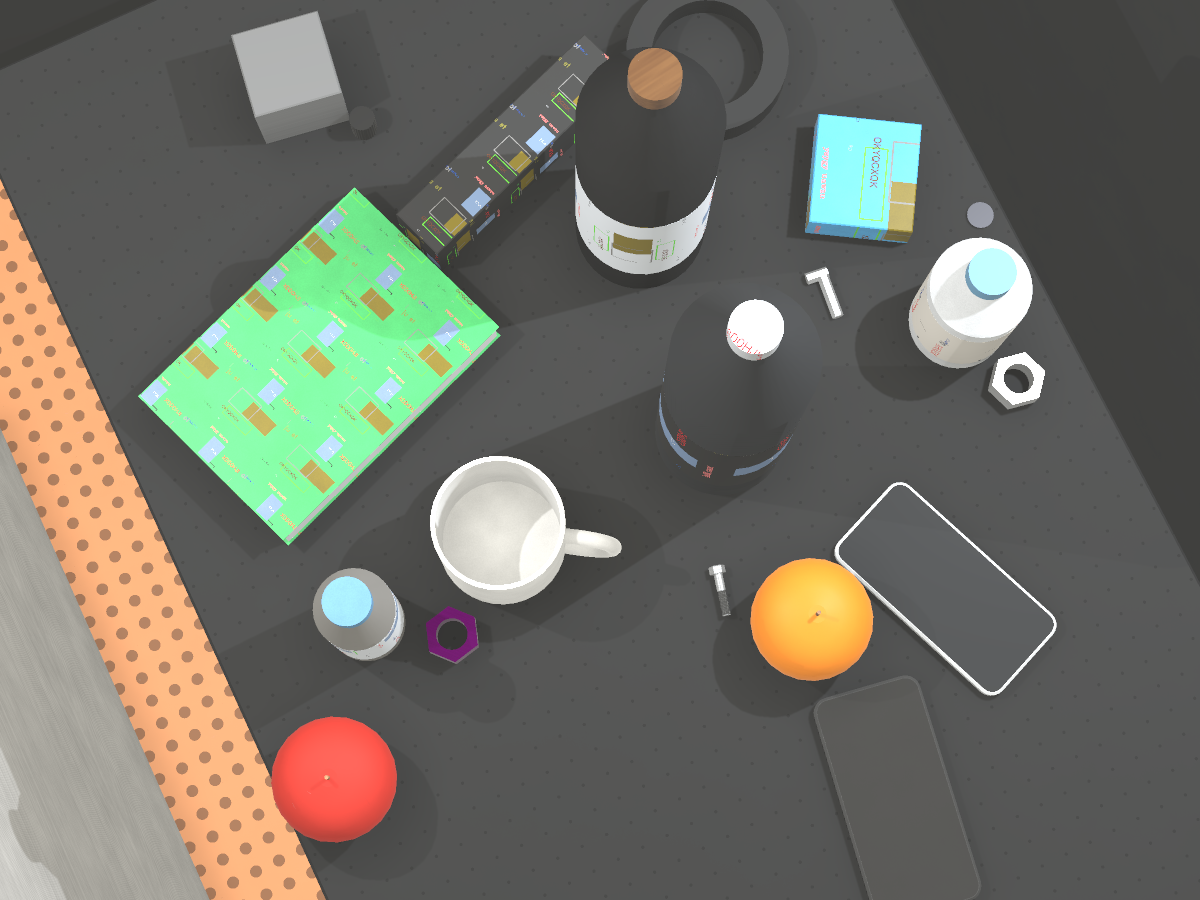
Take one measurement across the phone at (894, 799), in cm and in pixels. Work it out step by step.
Actual size ≈ 7.2 cm
Edges: (843, 815), (949, 783)
Size in pixels = √((949 − 843)² + (815 − 783)²) = 111 px
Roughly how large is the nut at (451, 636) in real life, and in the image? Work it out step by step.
Actual size ≈ 3.7 cm
Edges: (448, 606), (455, 663)
Size in pixels = √((455 − 448)² + (663 − 606)²) = 57 px
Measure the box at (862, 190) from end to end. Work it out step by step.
Actual size ≈ 8.1 cm
Edges: (858, 237), (869, 119)
Size in pixels = √((869 − 858)² + (237 − 119)²) = 119 px
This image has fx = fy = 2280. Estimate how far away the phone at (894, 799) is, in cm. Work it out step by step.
Depth = focal length × actual size ÷ size in pixels = 2280 × 7.2 ÷ 111 = 147.9 cm
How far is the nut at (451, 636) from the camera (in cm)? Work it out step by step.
Depth = focal length × actual size ÷ size in pixels = 2280 × 3.7 ÷ 57 = 148.0 cm
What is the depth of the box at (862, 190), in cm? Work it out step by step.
Depth = focal length × actual size ÷ size in pixels = 2280 × 8.1 ÷ 119 = 155.2 cm
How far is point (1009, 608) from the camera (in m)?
1.501
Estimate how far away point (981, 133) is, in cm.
227.6
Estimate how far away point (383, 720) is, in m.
1.493
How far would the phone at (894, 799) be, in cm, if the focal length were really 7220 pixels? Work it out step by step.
Depth = focal length × actual size ÷ size in pixels = 7220 × 7.2 ÷ 111 = 468.3 cm
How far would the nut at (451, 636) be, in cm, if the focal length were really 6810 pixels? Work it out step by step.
Depth = focal length × actual size ÷ size in pixels = 6810 × 3.7 ÷ 57 = 442.1 cm
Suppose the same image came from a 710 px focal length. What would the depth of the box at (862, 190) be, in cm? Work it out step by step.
Depth = focal length × actual size ÷ size in pixels = 710 × 8.1 ÷ 119 = 48.3 cm
